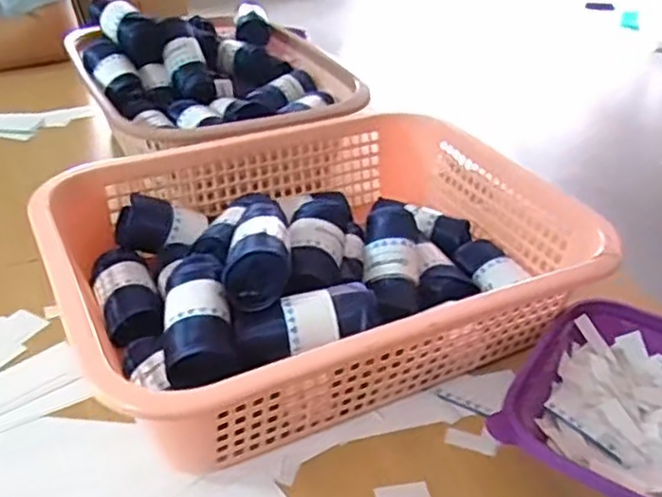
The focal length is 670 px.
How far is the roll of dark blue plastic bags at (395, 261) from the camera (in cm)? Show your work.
Edges: (390, 201), (392, 321)
Physical size ≈ 9.7 cm
Apparent size = sqrt((392 - 390)^2 + (321 - 201)^2) = 120 px
Depth = focal length * physical size / apparent size = 670 * 9.7 / 120 = 54.2 cm
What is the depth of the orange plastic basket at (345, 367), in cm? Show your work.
Edges: (96, 397), (613, 226)
Physical size ≈ 44.6 cm
Apparent size = sqrt((613 - 96)^2 + (397 - 226)^2) = 545 px
Depth = focal length * physical size / apparent size = 670 * 44.6 / 545 = 54.8 cm
